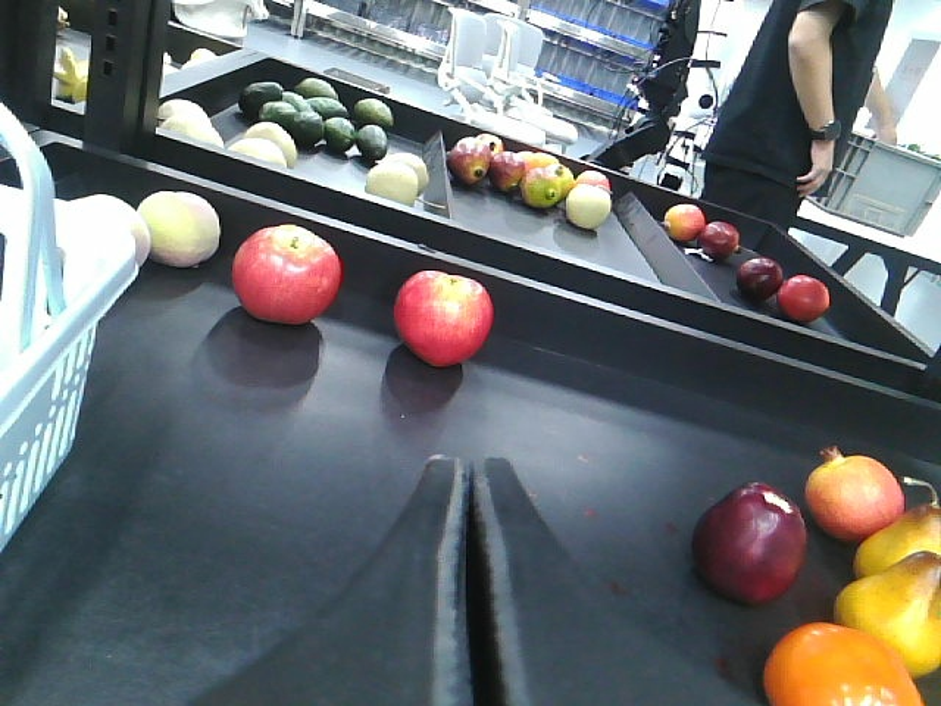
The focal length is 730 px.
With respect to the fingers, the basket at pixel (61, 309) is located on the left.
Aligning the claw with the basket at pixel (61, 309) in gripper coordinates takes 19 centimeters left and 4 centimeters down.
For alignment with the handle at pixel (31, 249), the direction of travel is left.
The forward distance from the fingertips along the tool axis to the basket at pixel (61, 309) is 22 centimeters.
